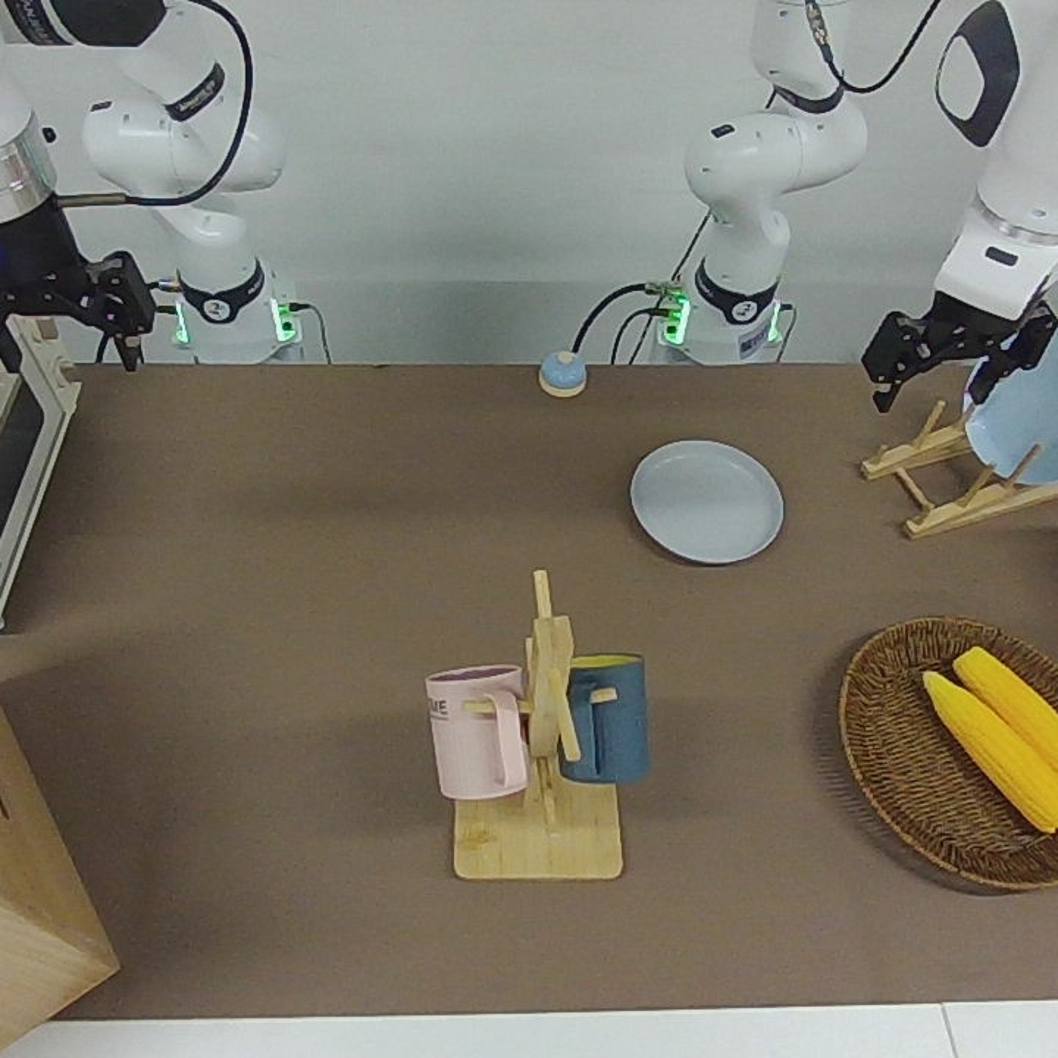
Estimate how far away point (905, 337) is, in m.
0.752
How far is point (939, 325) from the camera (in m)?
0.751
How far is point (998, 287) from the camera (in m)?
0.646
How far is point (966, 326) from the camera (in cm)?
72.9
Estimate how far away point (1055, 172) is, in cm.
60.9
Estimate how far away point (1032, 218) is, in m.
0.639
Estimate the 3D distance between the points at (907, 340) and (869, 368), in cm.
4.6
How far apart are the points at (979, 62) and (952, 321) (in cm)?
19.0
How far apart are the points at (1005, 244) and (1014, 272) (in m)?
0.024
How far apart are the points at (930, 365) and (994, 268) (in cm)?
13.5
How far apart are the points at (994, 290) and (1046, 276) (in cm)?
4.8
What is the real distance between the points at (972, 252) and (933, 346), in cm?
12.1
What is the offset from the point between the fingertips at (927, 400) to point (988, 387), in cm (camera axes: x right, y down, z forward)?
4.4, -0.9, -2.3
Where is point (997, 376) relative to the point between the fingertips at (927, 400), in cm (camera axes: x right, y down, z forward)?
4.7, -1.7, -3.2
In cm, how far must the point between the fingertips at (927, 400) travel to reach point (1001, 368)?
6.6
